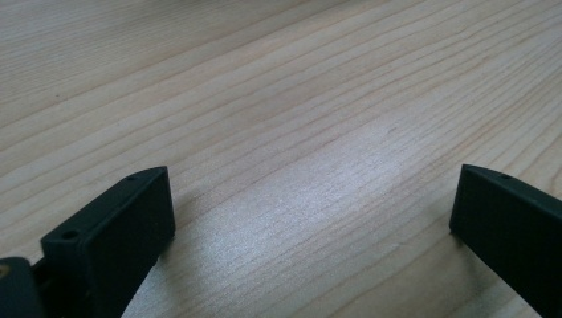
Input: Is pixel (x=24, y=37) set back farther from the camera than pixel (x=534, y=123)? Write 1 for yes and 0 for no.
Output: 1
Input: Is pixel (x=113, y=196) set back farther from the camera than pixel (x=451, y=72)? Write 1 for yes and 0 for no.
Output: 0
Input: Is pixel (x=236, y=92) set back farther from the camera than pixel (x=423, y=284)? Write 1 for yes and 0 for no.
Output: 1
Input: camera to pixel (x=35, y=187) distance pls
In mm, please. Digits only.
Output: 131
